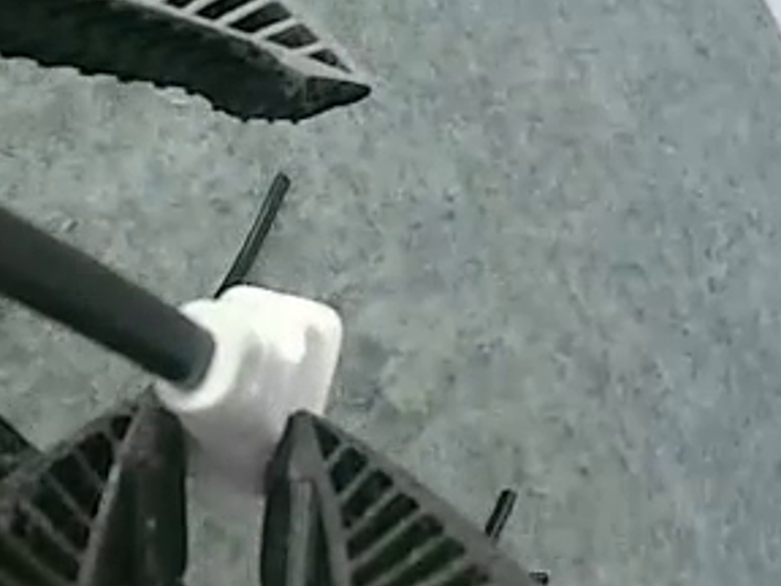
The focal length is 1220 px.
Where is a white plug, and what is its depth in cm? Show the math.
Pixel: (258, 348)
Edges: (216, 470), (276, 292)
Size in the image = sqrt((276 - 216)^2 + (470 - 292)^2) = 188 px
Actual size: about 2.0 cm
Distance = focal length * actual size / size in the image = 1220 * 2.0 / 188 = 13.0 cm
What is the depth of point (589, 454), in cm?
40.0
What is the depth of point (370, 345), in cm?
38.1
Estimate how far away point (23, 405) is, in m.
0.33
